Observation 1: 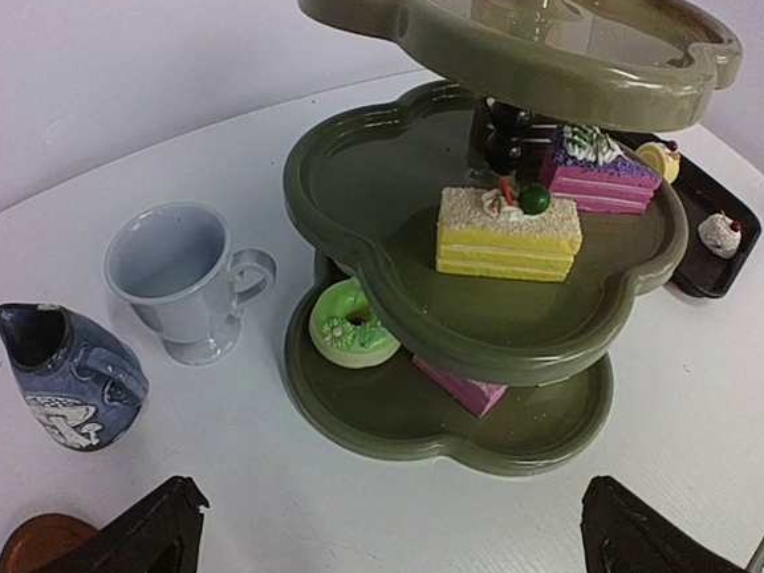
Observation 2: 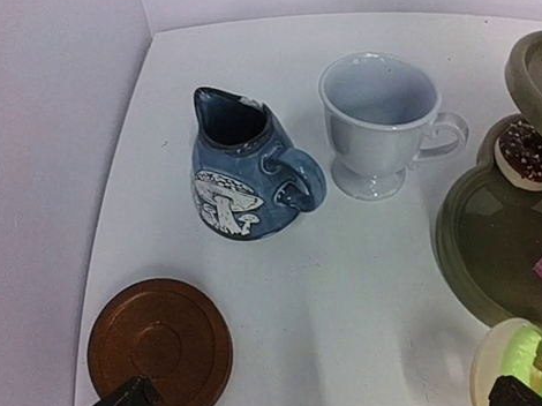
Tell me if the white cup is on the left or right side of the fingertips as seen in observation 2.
right
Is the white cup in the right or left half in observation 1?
left
